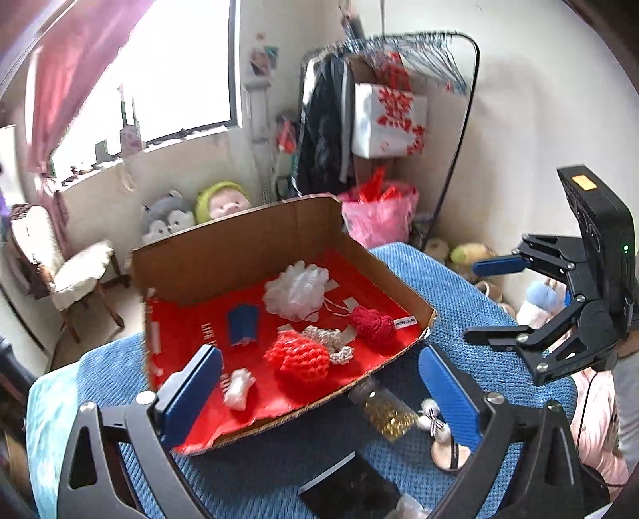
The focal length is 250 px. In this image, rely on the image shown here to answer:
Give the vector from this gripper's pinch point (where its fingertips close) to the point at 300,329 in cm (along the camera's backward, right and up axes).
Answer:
(-22.6, -2.9, -4.2)

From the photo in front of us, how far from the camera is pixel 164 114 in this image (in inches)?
46.26

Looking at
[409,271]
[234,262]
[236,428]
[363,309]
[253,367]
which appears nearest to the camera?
[236,428]

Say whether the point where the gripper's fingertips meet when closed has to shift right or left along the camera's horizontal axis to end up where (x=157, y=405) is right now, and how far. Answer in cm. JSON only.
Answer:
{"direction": "left", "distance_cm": 5.5}

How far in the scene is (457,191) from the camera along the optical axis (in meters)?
0.929

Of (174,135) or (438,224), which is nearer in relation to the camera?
(438,224)

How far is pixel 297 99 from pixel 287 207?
5.143ft

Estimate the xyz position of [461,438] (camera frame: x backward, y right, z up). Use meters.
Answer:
(-0.063, 0.051, -0.058)

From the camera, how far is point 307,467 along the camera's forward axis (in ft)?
0.678

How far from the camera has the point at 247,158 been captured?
5.162 feet

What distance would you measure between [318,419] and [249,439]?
0.278 feet

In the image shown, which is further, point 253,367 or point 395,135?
point 395,135

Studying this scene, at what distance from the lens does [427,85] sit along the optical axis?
782 mm

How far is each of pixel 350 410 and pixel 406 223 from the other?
2.836 ft

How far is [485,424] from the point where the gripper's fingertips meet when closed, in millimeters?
93

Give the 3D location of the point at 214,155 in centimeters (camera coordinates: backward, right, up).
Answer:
(-144.7, -74.2, 85.7)

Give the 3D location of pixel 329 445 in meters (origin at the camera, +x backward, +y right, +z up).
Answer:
(-0.228, 0.010, -0.188)

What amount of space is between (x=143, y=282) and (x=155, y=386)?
0.168 m

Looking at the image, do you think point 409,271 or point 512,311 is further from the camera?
point 512,311

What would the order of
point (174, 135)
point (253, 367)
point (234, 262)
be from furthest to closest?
point (174, 135) > point (234, 262) > point (253, 367)

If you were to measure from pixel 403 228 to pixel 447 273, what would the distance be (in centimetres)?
54.7

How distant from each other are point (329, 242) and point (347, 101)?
753 mm

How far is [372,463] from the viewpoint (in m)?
0.209

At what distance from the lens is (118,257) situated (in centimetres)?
140.0

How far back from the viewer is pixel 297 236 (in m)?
0.431

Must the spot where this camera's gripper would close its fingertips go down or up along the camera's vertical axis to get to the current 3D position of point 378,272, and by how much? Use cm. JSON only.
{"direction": "up", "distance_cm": 4.2}

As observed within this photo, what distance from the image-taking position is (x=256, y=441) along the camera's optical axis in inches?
8.95
